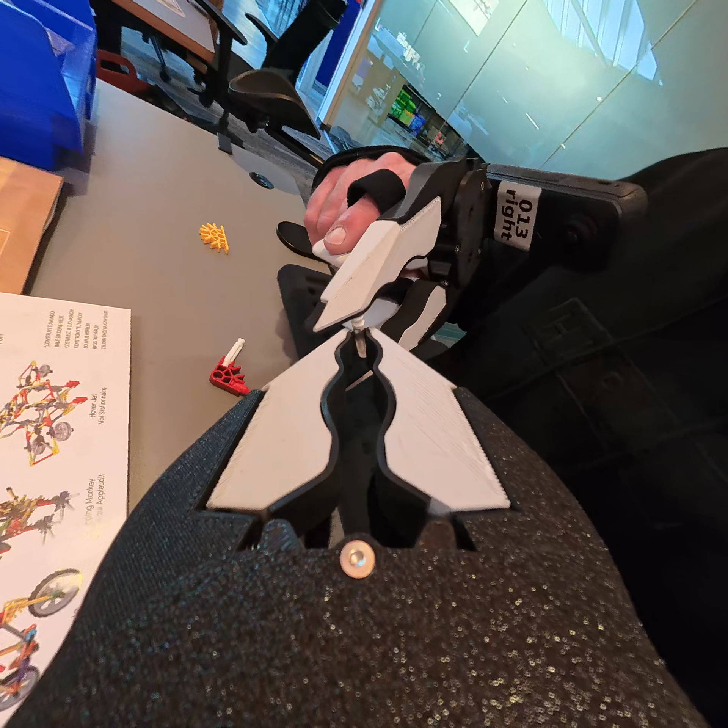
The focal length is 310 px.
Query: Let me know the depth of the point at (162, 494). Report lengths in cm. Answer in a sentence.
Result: From the viewpoint of this photo, the point at (162, 494) is 6.5 cm away.
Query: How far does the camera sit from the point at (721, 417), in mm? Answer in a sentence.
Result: The point at (721, 417) has a depth from the camera of 201 mm.
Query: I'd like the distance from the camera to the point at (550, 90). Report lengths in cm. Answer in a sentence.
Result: In this image, the depth of the point at (550, 90) is roughly 278.5 cm.
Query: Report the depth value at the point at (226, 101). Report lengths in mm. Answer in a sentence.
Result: The estimated depth of the point at (226, 101) from the camera is 1537 mm.
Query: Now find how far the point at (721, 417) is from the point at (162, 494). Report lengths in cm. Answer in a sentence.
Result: A string stretched from the point at (162, 494) to the point at (721, 417) would measure 31.0 cm.
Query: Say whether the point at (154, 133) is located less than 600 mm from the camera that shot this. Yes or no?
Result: yes
